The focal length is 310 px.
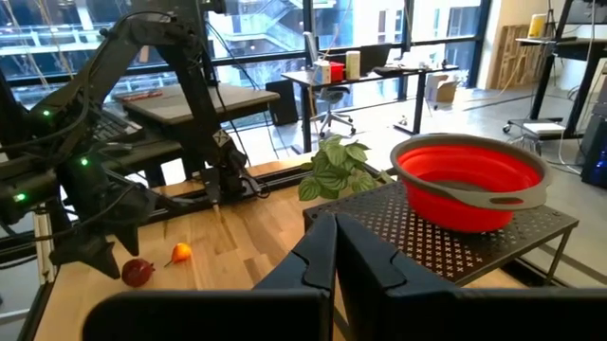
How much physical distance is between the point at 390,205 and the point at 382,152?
9.425 feet

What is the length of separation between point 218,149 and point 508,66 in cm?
554.3

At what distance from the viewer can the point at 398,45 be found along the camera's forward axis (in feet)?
14.18

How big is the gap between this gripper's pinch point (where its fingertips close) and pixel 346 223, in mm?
15

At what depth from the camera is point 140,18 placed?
1.619ft

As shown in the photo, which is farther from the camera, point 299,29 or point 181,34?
point 299,29

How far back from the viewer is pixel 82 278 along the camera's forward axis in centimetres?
55.2

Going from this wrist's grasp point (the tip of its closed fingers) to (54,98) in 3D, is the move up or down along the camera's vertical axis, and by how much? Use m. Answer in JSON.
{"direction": "up", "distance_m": 0.119}

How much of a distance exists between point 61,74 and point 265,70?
2.12 metres

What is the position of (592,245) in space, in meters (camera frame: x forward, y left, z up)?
(1.818, -1.691, -0.449)

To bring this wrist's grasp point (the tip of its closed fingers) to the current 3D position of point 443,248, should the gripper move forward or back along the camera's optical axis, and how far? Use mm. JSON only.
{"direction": "forward", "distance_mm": 273}

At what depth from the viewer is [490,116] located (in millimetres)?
3931

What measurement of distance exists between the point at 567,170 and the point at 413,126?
156.5cm

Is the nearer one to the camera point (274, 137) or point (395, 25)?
point (274, 137)

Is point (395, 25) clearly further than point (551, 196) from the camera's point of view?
Yes

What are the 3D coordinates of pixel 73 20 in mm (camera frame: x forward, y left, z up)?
(2997, 2331, 1488)

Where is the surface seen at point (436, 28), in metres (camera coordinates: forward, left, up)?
(4.500, -1.879, 2.099)

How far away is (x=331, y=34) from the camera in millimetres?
3924

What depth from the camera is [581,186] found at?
2.44m

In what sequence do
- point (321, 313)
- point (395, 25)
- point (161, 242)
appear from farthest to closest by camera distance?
point (395, 25) → point (161, 242) → point (321, 313)

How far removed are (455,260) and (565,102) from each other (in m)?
4.83

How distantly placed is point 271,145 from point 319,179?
2.76 meters

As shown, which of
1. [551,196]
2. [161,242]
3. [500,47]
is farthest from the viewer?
[500,47]

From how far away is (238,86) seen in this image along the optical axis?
1429 millimetres

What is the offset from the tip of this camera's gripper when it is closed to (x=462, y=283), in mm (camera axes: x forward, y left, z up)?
(229, -159, -107)

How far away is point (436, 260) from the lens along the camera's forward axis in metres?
0.36

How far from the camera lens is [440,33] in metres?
4.55
